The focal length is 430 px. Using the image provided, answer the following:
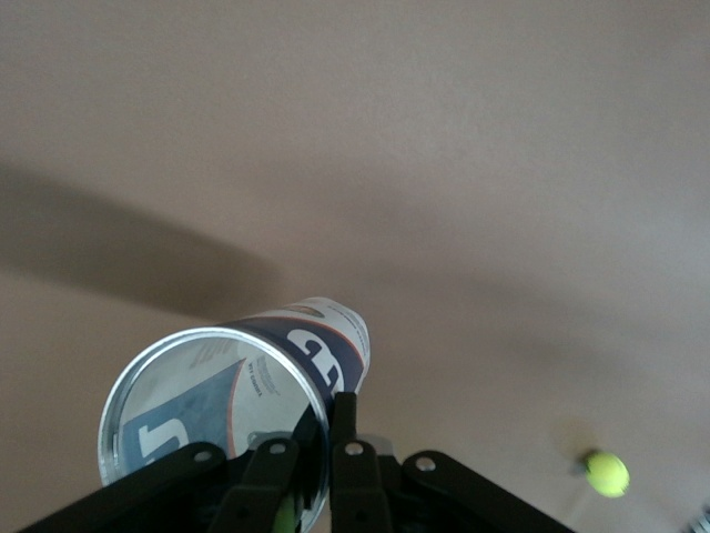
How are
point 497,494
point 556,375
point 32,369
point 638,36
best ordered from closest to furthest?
point 497,494 < point 32,369 < point 638,36 < point 556,375

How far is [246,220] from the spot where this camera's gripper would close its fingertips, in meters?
0.253

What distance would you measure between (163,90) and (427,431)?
50.6 centimetres

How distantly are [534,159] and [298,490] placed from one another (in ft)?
1.433

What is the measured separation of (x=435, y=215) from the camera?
1.450ft

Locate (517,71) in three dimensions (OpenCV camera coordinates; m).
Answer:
(0.150, -0.188, 0.403)

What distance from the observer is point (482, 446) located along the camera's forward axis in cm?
64.9

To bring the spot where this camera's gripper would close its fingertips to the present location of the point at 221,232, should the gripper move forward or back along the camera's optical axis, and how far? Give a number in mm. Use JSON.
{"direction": "forward", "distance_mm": 209}

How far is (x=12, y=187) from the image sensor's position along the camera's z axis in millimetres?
307

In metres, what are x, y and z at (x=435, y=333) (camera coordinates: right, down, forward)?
(0.092, 0.074, 0.514)

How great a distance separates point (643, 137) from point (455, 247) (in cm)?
26.1

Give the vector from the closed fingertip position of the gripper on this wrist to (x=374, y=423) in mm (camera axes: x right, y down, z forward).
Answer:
(31, 131, 382)

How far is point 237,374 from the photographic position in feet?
0.681

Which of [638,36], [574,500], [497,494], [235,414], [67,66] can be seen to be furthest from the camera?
[574,500]

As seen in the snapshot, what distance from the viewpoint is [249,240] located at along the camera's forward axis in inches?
15.17

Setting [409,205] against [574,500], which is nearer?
[409,205]

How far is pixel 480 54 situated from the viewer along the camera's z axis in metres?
0.384

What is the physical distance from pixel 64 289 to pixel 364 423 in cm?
36.0

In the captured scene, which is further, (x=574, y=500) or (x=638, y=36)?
(x=574, y=500)

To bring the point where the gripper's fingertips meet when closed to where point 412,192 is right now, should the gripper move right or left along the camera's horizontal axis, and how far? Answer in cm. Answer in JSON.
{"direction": "right", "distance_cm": 6.3}

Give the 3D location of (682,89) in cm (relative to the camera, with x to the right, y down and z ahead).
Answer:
(36.6, -20.5, 48.1)

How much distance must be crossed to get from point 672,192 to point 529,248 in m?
0.222

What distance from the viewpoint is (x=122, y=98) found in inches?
12.05

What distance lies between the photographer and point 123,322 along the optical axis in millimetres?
377

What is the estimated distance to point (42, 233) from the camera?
326mm

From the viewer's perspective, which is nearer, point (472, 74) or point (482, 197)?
point (472, 74)
